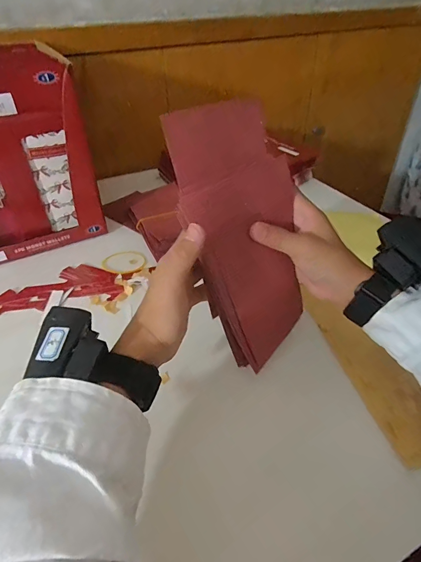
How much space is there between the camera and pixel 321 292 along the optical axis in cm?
32.9

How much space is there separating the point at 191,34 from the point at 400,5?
678 mm

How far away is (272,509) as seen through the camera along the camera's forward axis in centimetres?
33.6

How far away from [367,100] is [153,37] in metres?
0.886

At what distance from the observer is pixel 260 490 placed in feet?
1.128

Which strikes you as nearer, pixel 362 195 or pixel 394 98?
pixel 394 98

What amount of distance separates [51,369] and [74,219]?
1.253 ft

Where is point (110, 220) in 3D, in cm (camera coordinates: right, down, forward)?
(-17.2, -10.3, 60.7)

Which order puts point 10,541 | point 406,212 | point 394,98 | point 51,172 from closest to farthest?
1. point 10,541
2. point 51,172
3. point 394,98
4. point 406,212

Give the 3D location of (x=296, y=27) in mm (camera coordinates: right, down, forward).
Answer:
(189, -556, 781)

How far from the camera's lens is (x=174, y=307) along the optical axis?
25.6cm

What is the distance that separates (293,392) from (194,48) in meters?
0.676

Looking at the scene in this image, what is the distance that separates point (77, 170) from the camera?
49.5cm

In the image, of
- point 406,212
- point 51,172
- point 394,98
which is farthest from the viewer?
point 406,212

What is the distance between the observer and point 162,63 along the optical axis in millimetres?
696

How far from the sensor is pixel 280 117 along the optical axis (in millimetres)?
910

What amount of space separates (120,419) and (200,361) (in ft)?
0.566

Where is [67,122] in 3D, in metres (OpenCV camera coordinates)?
(-0.184, -0.204, 0.457)

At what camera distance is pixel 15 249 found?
0.519 meters

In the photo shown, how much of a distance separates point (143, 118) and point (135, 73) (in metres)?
0.085

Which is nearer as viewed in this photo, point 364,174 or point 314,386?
point 314,386

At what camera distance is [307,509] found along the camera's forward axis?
33.0 cm

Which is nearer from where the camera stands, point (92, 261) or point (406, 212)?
point (92, 261)
